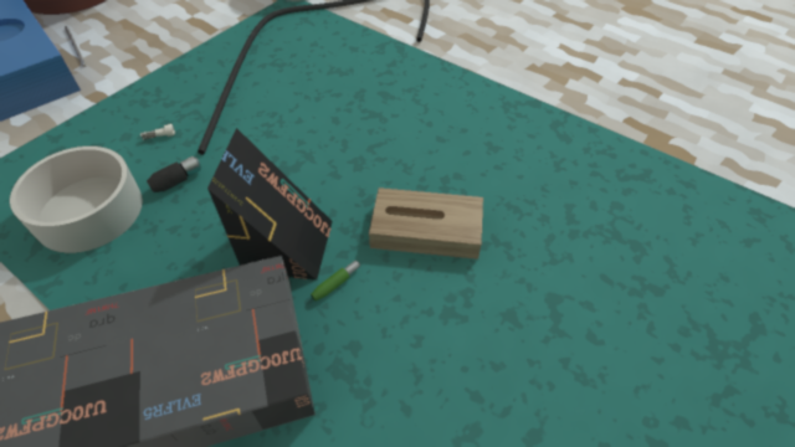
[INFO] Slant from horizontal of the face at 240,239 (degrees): 90
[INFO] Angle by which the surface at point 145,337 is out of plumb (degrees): 90
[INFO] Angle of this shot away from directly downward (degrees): 39
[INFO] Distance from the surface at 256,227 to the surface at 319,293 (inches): 2.3
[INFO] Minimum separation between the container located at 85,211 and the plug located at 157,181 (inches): 0.3
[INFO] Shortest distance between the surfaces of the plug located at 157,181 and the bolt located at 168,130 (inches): 1.7
